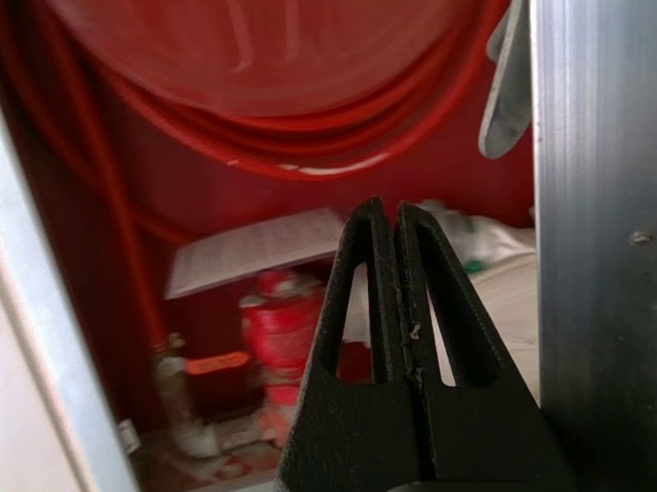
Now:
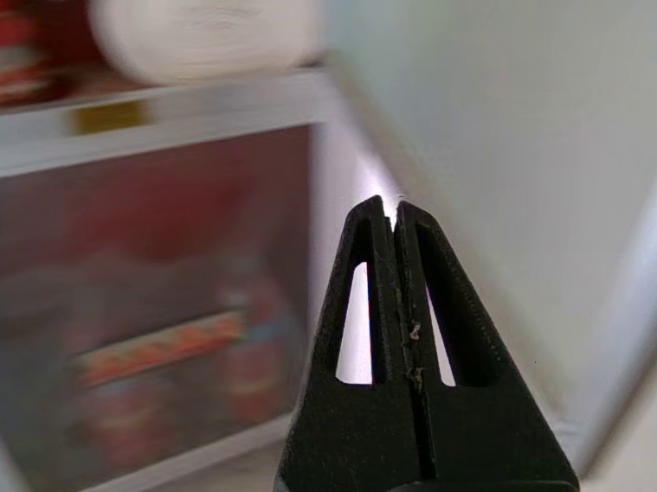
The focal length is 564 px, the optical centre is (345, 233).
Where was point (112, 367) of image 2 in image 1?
out of view
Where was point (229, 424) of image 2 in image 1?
out of view
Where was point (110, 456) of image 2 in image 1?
out of view
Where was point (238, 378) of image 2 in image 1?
out of view
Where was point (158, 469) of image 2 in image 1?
out of view
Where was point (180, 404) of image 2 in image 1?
out of view
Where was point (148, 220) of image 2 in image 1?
out of view
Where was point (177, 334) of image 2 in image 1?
out of view
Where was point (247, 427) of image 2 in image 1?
out of view
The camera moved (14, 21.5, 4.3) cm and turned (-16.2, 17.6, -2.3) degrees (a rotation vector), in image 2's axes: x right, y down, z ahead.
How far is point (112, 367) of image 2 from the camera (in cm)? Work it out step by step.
In image 1: out of view, so can't triangulate
Depth by eye ≈ 90.6 cm
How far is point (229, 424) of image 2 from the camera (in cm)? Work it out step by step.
In image 1: out of view, so can't triangulate
Depth by eye ≈ 113.2 cm
